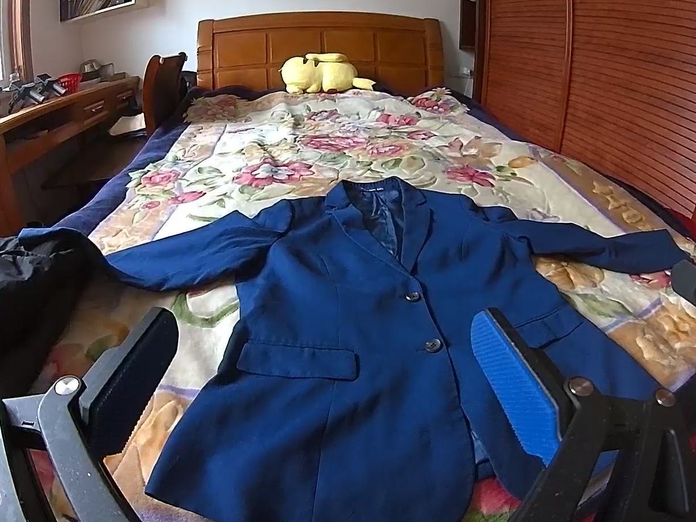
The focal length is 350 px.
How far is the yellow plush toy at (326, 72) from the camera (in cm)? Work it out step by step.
Physical size ≈ 37.5 cm
Endpoints: (281, 74), (357, 71)
Size in the image = √((357 - 281)² + (74 - 71)²) = 76 px
Distance from the camera = focal length · physical size / size in the image = 350 · 37.5 / 76 = 172.7 cm
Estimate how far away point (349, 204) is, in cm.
69.6
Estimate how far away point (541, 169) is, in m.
0.809
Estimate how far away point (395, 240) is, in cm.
59.3
